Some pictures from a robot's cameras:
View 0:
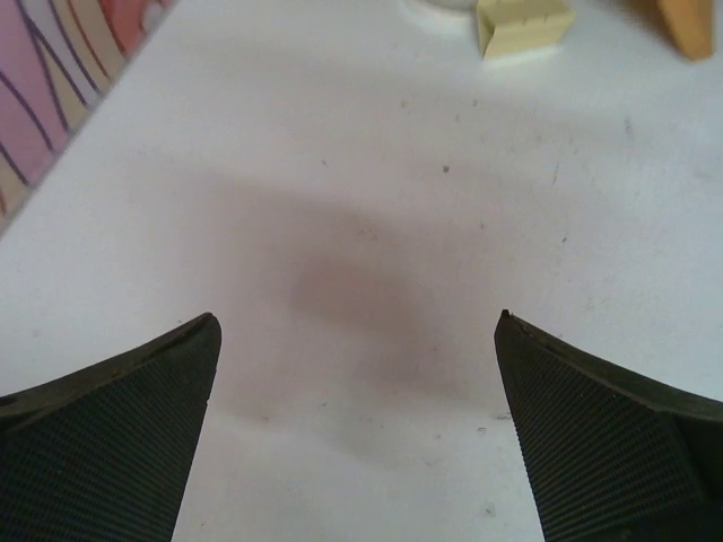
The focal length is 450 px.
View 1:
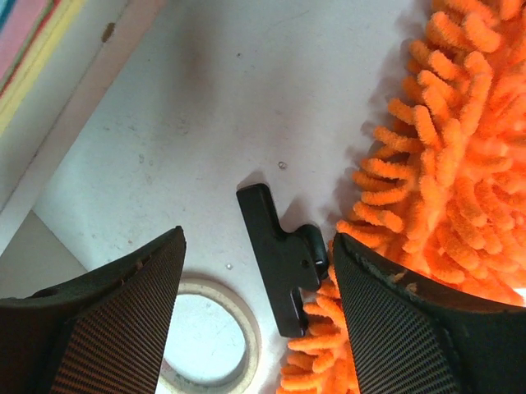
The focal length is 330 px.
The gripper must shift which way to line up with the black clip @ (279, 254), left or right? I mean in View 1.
right
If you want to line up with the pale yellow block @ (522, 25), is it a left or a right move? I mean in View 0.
right
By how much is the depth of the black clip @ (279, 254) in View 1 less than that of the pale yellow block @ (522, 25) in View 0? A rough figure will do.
66mm
